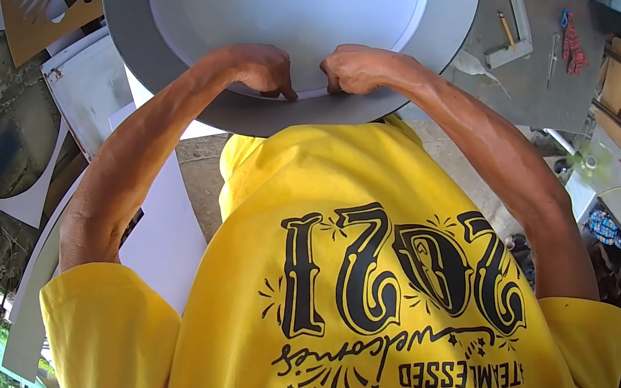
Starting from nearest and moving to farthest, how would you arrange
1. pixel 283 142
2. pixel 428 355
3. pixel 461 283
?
pixel 428 355
pixel 461 283
pixel 283 142

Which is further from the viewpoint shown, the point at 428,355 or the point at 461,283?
the point at 461,283

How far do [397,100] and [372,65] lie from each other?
0.252ft

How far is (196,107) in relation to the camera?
0.844 feet

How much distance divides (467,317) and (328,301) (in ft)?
0.316

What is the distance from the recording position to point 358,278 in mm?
170

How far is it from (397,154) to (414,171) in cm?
2.8

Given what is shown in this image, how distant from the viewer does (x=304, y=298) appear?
0.163 m

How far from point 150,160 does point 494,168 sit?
34.0 centimetres

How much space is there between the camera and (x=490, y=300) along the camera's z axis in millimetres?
156

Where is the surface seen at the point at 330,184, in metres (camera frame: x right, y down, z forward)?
(0.017, -0.008, 0.234)

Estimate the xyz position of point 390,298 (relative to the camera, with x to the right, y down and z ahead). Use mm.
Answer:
(49, 64, 155)

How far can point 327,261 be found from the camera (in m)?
0.179

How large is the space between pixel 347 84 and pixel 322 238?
8.68 inches

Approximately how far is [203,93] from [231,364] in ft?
0.794

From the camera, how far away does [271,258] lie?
0.602 ft

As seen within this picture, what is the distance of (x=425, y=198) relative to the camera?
0.228 metres

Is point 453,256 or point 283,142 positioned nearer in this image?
point 453,256

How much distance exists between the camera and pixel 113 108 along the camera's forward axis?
3.005 ft

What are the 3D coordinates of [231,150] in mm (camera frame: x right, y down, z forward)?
(-129, -71, 431)

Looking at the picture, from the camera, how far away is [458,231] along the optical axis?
19.6cm

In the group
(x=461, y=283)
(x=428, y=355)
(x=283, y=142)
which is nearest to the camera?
(x=428, y=355)
